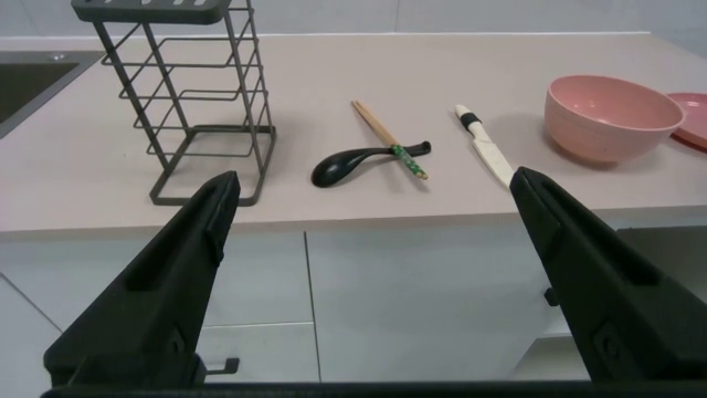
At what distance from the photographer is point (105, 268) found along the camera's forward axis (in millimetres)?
438

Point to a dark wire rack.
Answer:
(189, 94)

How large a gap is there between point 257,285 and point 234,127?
0.222 m

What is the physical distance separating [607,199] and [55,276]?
672mm

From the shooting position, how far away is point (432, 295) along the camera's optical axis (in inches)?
20.43

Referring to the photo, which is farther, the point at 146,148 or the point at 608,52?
the point at 608,52

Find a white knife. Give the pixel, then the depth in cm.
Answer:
(485, 144), 48.0 cm

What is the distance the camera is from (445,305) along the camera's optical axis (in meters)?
0.542

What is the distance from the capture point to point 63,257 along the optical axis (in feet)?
1.370

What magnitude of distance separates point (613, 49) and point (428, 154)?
65.9cm

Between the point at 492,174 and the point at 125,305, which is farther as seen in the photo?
the point at 492,174

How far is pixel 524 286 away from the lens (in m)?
0.524

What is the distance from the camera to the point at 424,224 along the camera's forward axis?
392 millimetres

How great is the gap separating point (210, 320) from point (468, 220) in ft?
1.294

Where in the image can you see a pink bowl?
(611, 116)

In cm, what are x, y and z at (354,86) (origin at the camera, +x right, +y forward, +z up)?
(0.4, 62.7, 20.3)

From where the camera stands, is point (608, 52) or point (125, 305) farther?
point (608, 52)

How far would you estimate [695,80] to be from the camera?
2.238 ft

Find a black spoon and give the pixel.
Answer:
[335, 168]

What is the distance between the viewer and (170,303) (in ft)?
0.257

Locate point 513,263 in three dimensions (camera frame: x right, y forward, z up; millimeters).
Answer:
(215, 479, -81)
